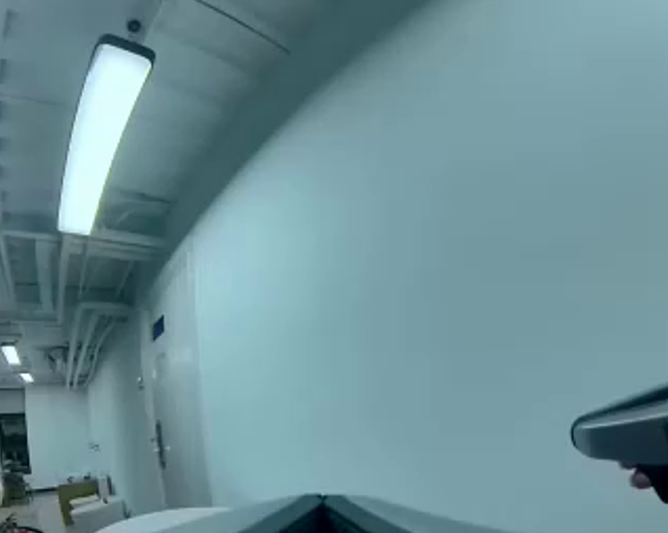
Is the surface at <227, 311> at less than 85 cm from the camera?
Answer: no
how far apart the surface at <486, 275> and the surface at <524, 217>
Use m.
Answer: 0.132 m
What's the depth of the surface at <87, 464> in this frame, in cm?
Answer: 304.5 cm
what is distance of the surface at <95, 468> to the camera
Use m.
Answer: 3.093 m
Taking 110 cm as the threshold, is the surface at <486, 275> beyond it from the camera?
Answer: no
